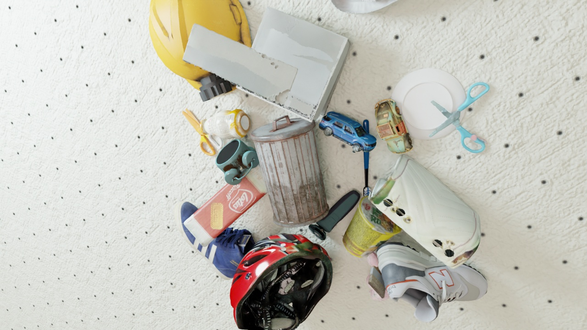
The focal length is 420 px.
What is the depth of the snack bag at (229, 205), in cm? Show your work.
Edge pixels: (192, 234), (262, 173)
True size ≈ 21.0 cm
Size in the image = √((262 − 192)² + (234 − 173)²) = 93 px
Depth = focal length × true size / size in the image = 420 × 21.0 / 93 = 94.8 cm
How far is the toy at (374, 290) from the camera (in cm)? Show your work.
Edge pixels: (368, 255), (381, 300)
True size ≈ 10.3 cm
Size in the image = √((381 − 368)² + (300 − 255)²) = 47 px
Depth = focal length × true size / size in the image = 420 × 10.3 / 47 = 92.0 cm
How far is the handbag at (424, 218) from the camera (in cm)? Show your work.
Edge pixels: (379, 178), (472, 256)
True size ≈ 22.6 cm
Size in the image = √((472 − 379)² + (256 − 178)²) = 121 px
Depth = focal length × true size / size in the image = 420 × 22.6 / 121 = 78.4 cm
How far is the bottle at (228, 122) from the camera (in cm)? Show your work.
Edge pixels: (201, 126), (250, 122)
True size ≈ 10.7 cm
Size in the image = √((250 − 201)² + (126 − 122)²) = 49 px
Depth = focal length × true size / size in the image = 420 × 10.7 / 49 = 91.7 cm
